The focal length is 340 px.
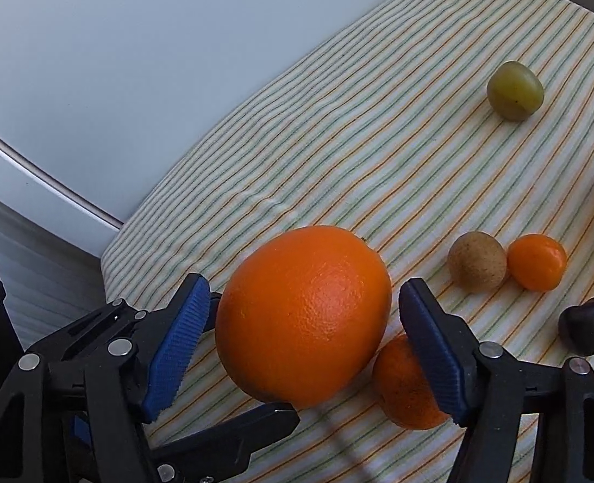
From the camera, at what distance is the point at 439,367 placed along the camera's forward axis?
0.258 ft

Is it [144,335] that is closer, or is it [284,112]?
[144,335]

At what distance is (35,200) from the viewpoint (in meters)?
0.212

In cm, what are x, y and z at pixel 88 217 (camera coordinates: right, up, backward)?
(-18.0, 1.5, -24.9)

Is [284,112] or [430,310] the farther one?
[284,112]

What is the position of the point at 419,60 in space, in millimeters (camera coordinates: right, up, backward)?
(83, 119, -191)

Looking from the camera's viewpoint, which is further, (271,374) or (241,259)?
(241,259)

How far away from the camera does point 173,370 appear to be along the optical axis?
8.3cm

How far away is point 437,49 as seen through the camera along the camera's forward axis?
18.8cm

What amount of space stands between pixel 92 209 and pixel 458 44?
0.318 metres

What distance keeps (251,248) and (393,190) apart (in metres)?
0.083

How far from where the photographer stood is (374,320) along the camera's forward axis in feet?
0.360

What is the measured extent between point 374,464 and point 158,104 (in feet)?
0.842

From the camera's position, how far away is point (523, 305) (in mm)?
118

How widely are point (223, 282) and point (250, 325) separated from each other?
8.4 centimetres

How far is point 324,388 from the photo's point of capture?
0.107m

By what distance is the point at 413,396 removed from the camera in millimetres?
98
